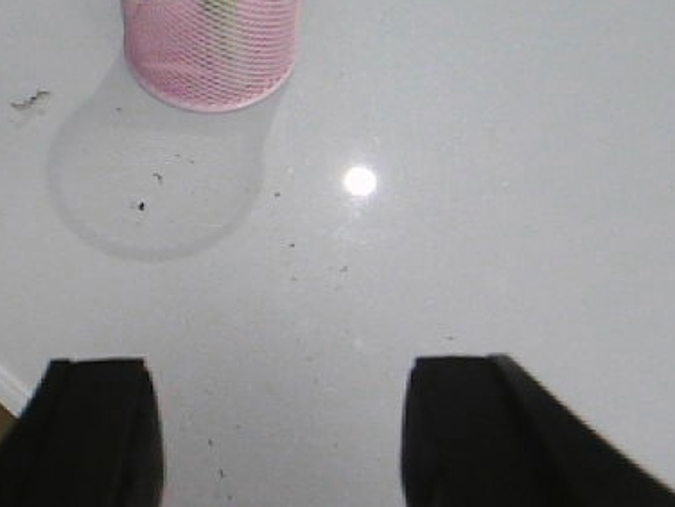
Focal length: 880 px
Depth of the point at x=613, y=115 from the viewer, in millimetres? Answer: Depth: 421 millimetres.
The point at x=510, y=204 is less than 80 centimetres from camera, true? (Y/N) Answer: Y.
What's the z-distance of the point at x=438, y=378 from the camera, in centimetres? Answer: That's 10.9 centimetres.
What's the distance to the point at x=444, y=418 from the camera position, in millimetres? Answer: I'd estimate 102 millimetres.
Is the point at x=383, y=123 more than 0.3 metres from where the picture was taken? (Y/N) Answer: Y.
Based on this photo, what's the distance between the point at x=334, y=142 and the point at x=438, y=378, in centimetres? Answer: My estimate is 29.5 centimetres.
